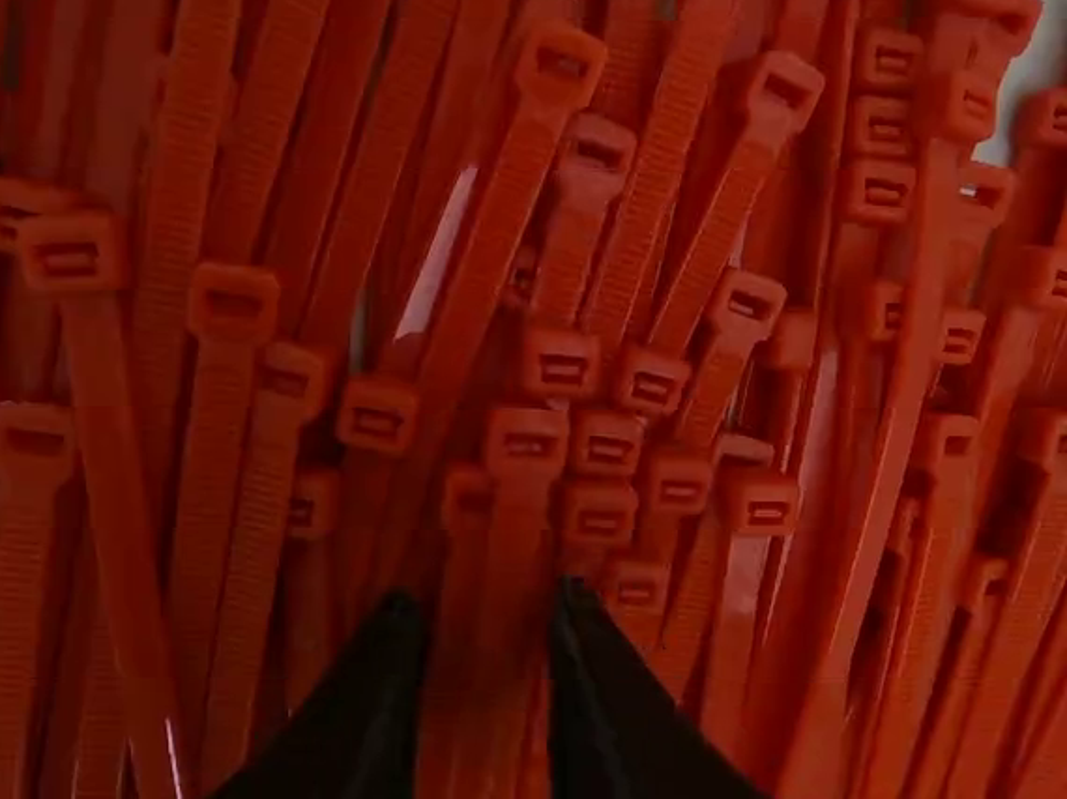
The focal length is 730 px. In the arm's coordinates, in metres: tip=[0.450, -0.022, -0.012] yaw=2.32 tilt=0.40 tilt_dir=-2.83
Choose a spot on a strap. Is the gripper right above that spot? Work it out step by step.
Strap: at (70, 255)
Where the gripper would land: (487, 622)
Gap right in the picture ~ -0.046 m
Gap up in the picture ~ 0.046 m
Picture right, in the arm's axes = (cos(yaw), sin(yaw)) = (cos(2.32), sin(2.32)) = (-0.681, 0.732)
Picture up, in the arm's axes = (-sin(yaw), cos(yaw)) = (-0.732, -0.681)
Move = gap right * picture right + gap up * picture up = -0.046 * (-0.681, 0.732) + 0.046 * (-0.732, -0.681) = (-0.002, -0.065) m
Goal = tip + move = (0.450, -0.022) + (-0.002, -0.065) = (0.448, -0.087) m
Distance to move = sqrt((-0.002)**2 + (-0.065)**2) = 0.065 m
Lined up (within 0.02 m)? 0.065 >= 0.02, so no
